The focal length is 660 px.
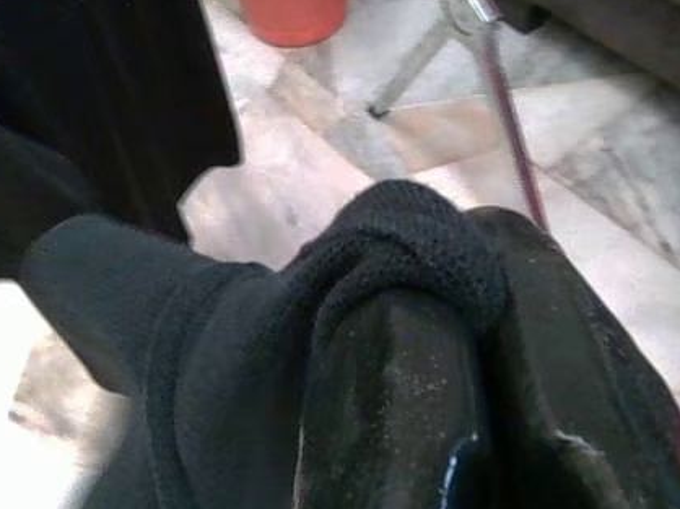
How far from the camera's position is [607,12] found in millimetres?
892

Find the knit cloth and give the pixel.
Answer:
(313, 306)

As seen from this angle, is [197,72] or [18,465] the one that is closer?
[197,72]

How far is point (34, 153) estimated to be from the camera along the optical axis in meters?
0.364

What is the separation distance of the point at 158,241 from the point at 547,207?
0.822 m

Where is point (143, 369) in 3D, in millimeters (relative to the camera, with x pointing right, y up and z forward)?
(-36, -21, 122)

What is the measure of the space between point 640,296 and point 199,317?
2.682 ft

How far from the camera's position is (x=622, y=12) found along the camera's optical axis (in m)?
0.873

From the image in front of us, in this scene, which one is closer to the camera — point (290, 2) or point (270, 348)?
point (270, 348)

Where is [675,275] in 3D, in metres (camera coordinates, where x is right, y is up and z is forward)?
(0.431, -0.027, 0.836)

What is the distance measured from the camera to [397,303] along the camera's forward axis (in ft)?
0.213

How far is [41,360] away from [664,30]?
919 mm

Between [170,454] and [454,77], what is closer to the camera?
[170,454]

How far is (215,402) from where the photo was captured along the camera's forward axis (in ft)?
0.329

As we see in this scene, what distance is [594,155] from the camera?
0.942m

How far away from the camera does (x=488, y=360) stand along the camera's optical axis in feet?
0.215

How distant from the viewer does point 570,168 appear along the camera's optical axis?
935mm

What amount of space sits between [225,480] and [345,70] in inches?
41.03
